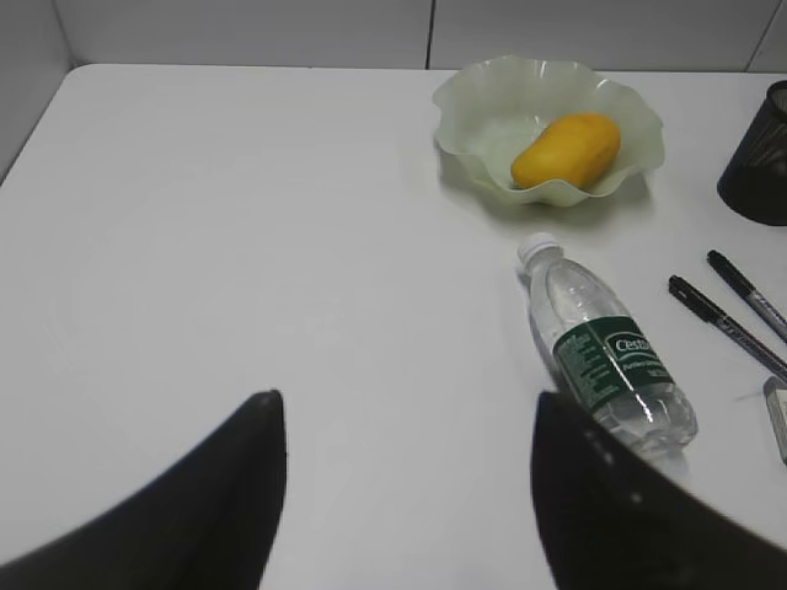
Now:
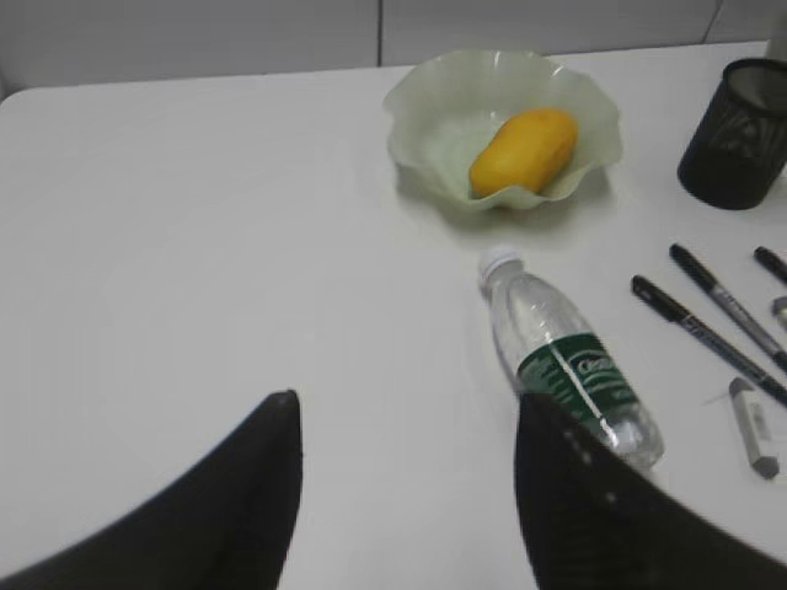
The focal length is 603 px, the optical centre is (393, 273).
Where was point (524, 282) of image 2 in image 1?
[563, 267]
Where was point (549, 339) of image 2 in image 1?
[586, 319]
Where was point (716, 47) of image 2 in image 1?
[758, 75]
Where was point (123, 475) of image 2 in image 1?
[163, 414]
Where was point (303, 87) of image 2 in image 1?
[354, 82]
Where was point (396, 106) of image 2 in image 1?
[445, 100]
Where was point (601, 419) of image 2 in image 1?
[636, 394]
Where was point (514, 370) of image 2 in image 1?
[550, 349]
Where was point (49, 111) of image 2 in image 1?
[113, 85]
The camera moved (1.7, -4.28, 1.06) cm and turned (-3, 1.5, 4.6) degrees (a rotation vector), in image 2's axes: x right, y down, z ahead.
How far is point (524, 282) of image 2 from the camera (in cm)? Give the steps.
Match in image 1: (563, 267)
Lens distortion: small
Corrected for the turn = (563, 267) rotated by (3, -1.5, -4.6) degrees = (544, 223)
Shift in y = 223 − 282 = -59 px
Pixels from centre = 223 − 273 = -50 px
Depth = (focal length × move down − pixels from centre × move ahead) ÷ shift = (603 × (-4.28) − (-50) × 1.06) ÷ (-59) = (-2580.84 − (-53)) ÷ (-59) = -2527.84 ÷ (-59) = 42.8 cm
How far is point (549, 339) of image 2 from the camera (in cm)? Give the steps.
Match in image 1: (586, 319)
Lens distortion: small
Corrected for the turn = (586, 319) rotated by (3, -1.5, -4.6) degrees = (570, 272)
Shift in y = 272 − 339 = -67 px
Pixels from centre = 272 − 273 = -1 px
Depth = (focal length × move down − pixels from centre × move ahead) ÷ shift = (603 × (-4.28) − (-1) × 1.06) ÷ (-67) = (-2580.84 − (-1.06)) ÷ (-67) = -2579.78 ÷ (-67) = 38.5 cm
